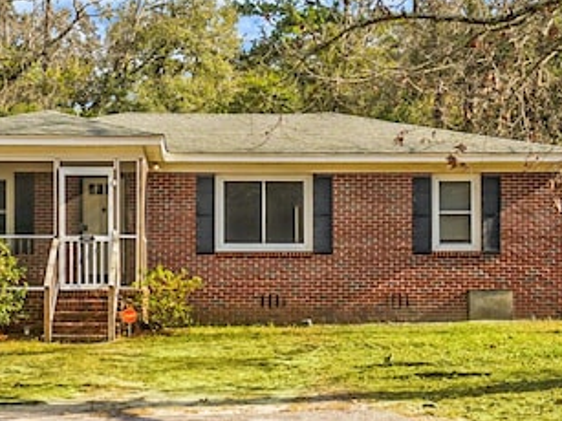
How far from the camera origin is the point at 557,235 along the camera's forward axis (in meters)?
18.8

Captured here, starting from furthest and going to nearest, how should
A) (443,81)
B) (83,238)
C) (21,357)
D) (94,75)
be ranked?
(94,75), (83,238), (21,357), (443,81)

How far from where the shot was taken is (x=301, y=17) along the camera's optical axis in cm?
3288

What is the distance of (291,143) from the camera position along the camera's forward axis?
61.7 ft

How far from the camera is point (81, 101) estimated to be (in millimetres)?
34676

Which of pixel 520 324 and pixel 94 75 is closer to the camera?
pixel 520 324

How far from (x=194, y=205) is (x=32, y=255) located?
9.45ft

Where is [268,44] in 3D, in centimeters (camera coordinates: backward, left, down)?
(-3342, 39, -507)

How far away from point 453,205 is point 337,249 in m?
2.13

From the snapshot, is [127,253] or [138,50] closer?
[127,253]

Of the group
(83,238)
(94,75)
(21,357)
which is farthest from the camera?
(94,75)

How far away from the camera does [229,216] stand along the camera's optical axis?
733 inches

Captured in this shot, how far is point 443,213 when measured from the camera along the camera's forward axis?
18.8 metres

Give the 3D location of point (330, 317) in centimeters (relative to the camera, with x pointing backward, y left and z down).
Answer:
(-1865, -83, 181)

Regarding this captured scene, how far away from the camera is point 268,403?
10.4 meters

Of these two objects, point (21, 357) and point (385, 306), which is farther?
point (385, 306)

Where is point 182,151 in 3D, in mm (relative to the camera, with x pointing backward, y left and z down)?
(-18155, 1642, -989)

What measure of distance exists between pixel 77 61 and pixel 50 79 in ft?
5.94

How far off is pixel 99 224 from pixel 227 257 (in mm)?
2314

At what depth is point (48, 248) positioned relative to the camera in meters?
18.3

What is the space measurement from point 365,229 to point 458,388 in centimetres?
782

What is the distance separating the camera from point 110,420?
31.2ft

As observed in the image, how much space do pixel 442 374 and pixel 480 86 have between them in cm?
313
